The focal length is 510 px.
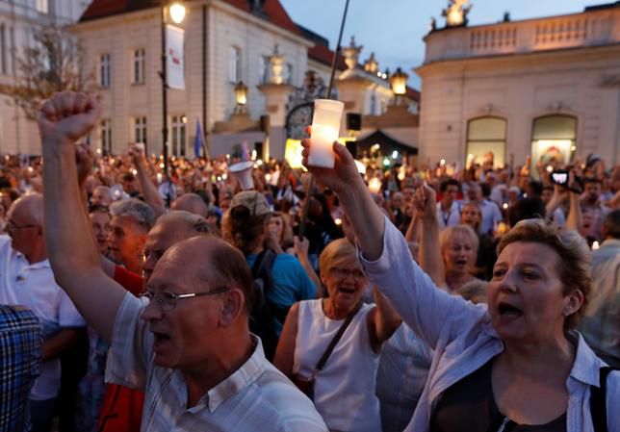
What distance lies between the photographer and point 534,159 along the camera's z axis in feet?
55.9

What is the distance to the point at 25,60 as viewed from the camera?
120 ft

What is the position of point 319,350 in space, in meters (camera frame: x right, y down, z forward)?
(0.05, 0.70, 2.65)

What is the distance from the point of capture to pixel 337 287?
268 cm

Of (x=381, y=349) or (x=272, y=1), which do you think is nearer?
(x=381, y=349)

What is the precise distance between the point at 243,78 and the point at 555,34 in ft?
61.4

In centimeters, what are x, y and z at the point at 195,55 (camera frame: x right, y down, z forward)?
(-623, -878, 2767)

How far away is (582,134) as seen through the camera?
52.8 feet

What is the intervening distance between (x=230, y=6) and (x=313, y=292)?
91.3 ft

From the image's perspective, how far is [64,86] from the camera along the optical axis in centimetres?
2853

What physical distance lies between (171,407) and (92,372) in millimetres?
1400

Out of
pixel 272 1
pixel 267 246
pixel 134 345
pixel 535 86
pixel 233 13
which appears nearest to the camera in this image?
pixel 134 345

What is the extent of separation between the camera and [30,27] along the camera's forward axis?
1463 inches

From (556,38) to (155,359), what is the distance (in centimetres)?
1798

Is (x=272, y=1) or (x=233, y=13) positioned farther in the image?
(x=272, y=1)

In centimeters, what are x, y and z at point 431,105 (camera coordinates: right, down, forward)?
(432, -393, 1798)

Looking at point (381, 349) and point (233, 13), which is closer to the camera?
point (381, 349)

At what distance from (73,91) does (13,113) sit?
136 ft

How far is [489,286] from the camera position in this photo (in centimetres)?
192

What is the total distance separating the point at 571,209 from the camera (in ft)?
17.6

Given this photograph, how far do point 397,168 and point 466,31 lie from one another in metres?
8.15

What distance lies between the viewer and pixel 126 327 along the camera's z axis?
5.87 ft

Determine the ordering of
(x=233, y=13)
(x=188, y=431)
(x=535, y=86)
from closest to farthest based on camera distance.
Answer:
(x=188, y=431) → (x=535, y=86) → (x=233, y=13)
